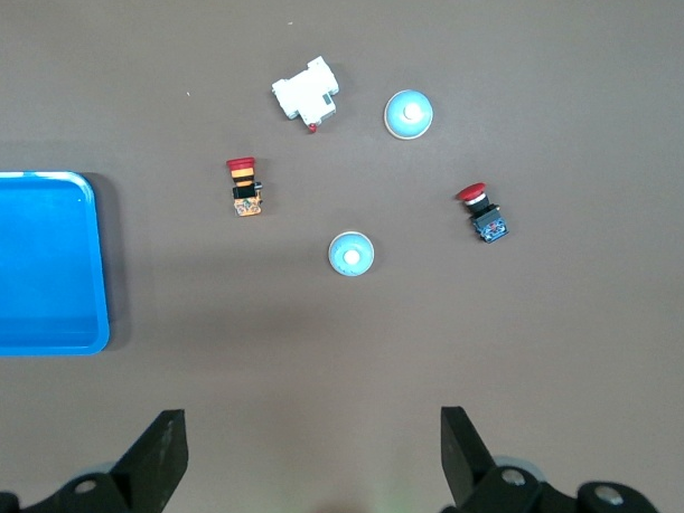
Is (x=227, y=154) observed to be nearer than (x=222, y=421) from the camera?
Yes

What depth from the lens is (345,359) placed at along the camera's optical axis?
2.131 ft

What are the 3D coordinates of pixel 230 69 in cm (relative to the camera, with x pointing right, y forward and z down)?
(-15.1, 58.2, -25.2)

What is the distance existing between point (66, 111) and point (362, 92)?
1.340ft

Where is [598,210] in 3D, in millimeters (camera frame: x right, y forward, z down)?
(360, 605, -64)

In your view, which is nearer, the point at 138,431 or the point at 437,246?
the point at 437,246

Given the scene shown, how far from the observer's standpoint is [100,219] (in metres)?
0.618

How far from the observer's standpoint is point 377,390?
657mm

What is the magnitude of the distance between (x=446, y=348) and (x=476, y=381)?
72 millimetres

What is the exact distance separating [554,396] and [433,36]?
0.550m

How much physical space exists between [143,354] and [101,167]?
11.11 inches

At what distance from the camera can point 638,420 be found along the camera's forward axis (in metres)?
0.658

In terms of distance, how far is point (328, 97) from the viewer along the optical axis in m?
0.554

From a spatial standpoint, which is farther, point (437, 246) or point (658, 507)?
point (658, 507)

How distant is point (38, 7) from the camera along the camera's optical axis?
572 mm

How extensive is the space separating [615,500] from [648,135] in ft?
2.125

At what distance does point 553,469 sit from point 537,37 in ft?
2.102

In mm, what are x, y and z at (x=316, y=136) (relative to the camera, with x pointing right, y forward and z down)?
(-35, 596, -164)

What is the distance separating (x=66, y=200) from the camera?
61.3 centimetres

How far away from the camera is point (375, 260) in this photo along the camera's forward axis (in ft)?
2.045

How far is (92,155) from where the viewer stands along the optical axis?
60.3 cm
